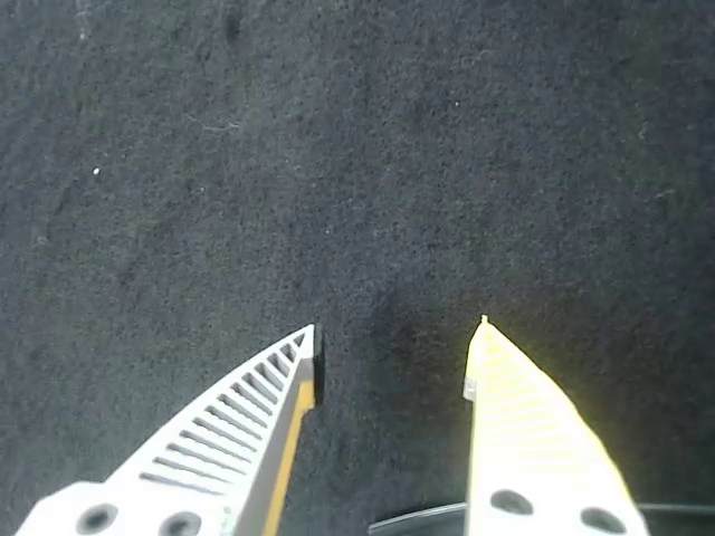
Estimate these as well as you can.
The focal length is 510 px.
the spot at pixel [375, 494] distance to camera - 0.138m.
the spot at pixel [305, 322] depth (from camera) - 0.145m.
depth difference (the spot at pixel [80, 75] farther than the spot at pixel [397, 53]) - 0.026m.
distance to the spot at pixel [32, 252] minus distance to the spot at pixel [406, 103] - 0.029m.
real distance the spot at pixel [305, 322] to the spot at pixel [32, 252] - 0.098m.
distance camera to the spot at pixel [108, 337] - 0.161m.
